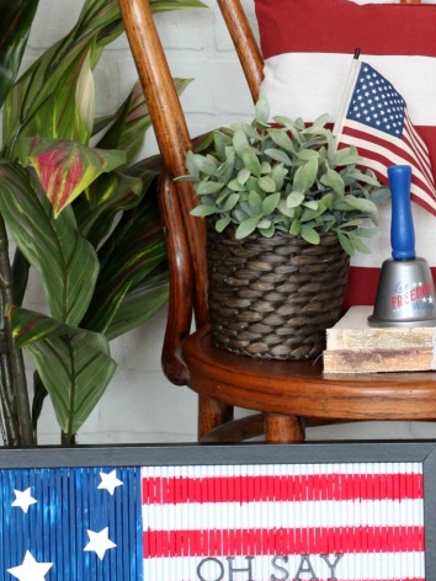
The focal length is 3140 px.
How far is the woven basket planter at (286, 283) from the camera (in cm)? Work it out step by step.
Edges: (208, 289), (345, 289)
True size ≈ 12.9 cm
Size in the image = 345 - 208 = 137 px
Depth = focal length × true size / size in the image = 3140 × 12.9 / 137 = 295.7 cm
